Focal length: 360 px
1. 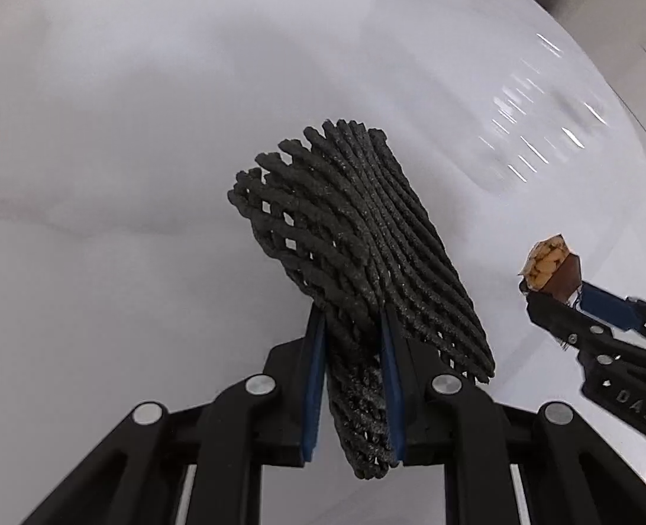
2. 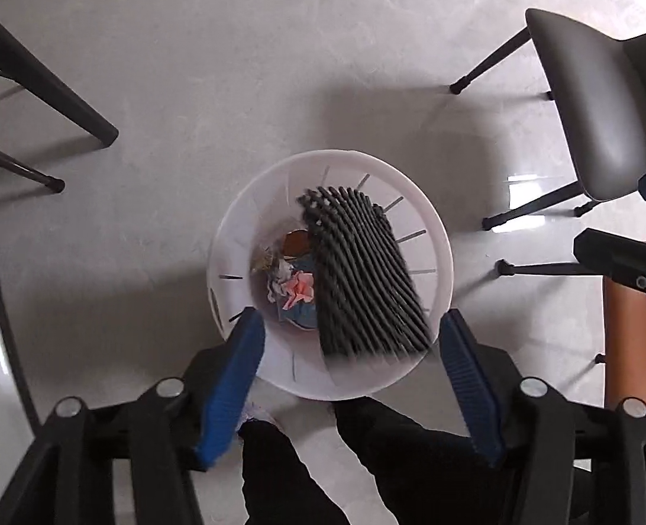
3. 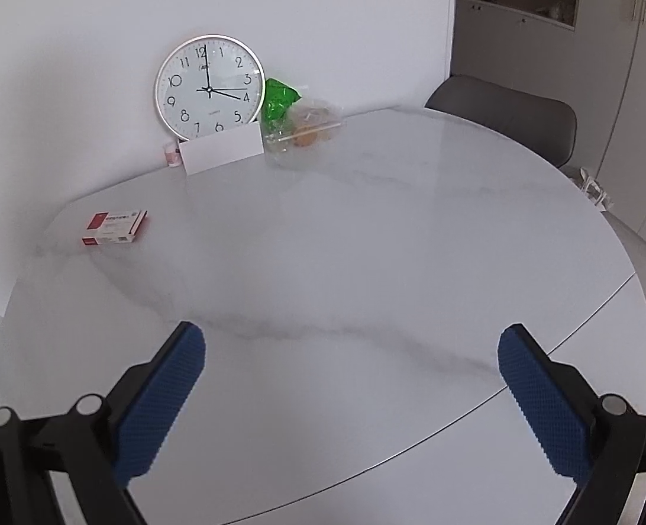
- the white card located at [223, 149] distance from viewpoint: 31 inches
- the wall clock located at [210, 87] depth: 28 inches
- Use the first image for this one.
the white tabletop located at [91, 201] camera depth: 8 inches
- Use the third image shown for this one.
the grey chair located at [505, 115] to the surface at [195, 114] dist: 33 inches
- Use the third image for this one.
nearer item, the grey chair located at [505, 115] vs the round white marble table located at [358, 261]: the round white marble table
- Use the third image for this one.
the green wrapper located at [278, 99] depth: 32 inches
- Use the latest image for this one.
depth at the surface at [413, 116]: 37 inches
